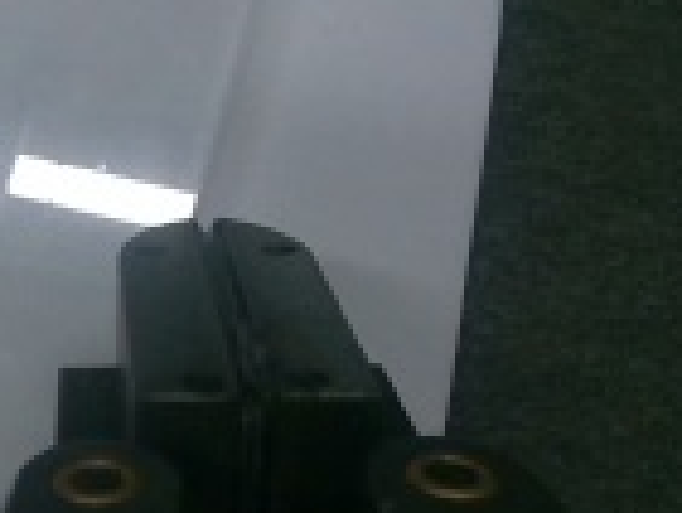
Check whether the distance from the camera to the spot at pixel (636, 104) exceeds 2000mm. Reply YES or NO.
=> NO
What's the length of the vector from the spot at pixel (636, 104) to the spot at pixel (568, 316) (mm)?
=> around 245mm
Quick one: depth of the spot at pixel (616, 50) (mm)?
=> around 1153mm
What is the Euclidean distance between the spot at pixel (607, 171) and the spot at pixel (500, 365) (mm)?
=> around 232mm
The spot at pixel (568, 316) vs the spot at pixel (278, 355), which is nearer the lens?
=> the spot at pixel (278, 355)
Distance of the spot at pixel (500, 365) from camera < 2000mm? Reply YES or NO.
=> YES
